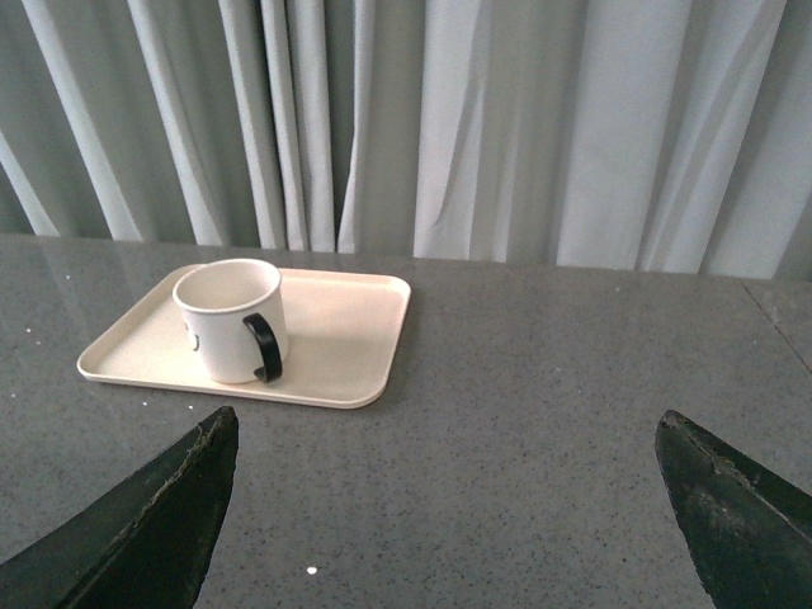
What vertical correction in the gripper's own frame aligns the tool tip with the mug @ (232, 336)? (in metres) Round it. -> 0.17 down
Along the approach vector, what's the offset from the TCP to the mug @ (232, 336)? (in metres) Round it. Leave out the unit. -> 0.29
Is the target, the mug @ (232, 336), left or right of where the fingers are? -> left
